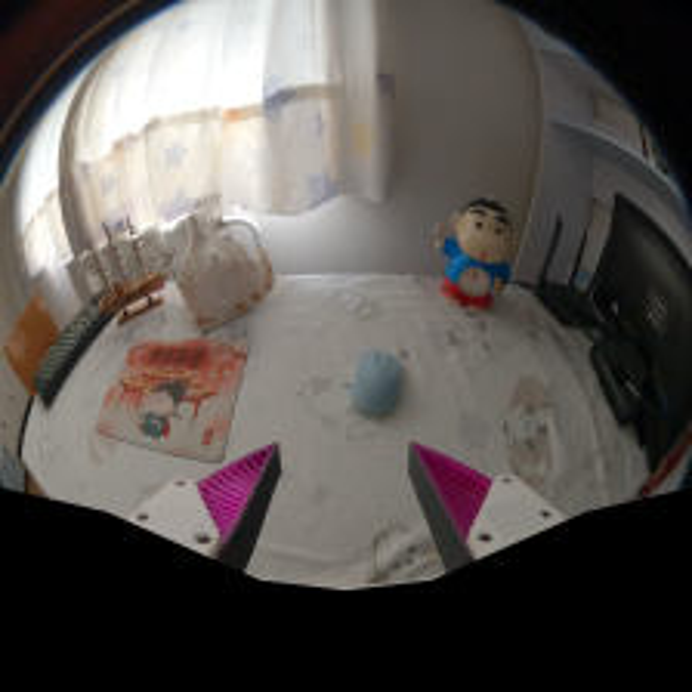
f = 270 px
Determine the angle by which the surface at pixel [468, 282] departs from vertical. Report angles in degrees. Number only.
0

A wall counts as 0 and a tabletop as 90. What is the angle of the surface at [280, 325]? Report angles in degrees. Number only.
90

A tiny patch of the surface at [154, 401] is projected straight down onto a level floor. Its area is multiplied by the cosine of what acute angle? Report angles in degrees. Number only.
2

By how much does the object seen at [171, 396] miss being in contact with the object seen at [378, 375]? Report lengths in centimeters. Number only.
16

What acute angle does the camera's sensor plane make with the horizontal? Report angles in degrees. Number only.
44

